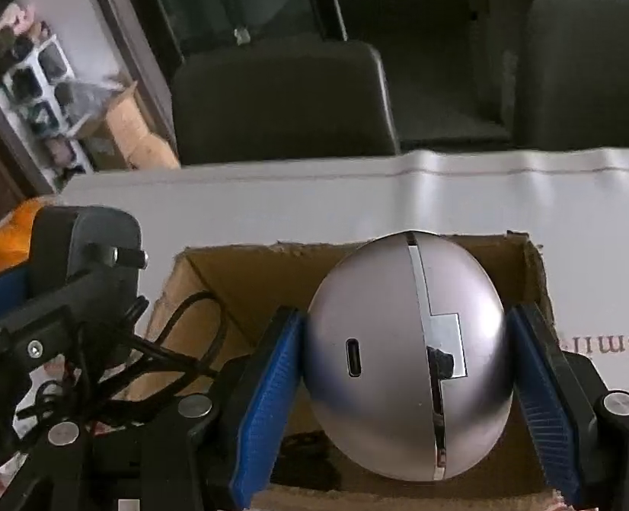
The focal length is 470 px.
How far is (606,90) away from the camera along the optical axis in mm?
551

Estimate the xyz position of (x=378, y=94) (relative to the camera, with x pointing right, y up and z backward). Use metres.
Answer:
(0.077, 0.202, -0.563)

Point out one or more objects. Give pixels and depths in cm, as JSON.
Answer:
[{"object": "adapter", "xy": [82, 245], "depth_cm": 14.3}]

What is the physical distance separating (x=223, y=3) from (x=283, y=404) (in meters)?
1.629

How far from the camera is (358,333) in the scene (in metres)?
0.108

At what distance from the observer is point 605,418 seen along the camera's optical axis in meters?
0.068

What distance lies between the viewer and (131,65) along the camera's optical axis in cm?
160.3

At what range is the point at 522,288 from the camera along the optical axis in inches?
10.70

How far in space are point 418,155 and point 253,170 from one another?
8.99 inches

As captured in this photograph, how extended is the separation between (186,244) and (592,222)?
0.466 metres

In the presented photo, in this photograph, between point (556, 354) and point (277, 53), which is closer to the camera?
point (556, 354)

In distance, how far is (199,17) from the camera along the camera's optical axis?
150.7 centimetres

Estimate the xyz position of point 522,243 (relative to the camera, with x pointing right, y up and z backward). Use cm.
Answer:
(11.5, 0.5, -24.5)

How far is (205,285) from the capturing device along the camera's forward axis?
343mm

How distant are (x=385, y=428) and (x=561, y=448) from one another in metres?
0.044

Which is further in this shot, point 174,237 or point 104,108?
point 104,108

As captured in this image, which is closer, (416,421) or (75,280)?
(416,421)

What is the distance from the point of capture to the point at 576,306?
360mm
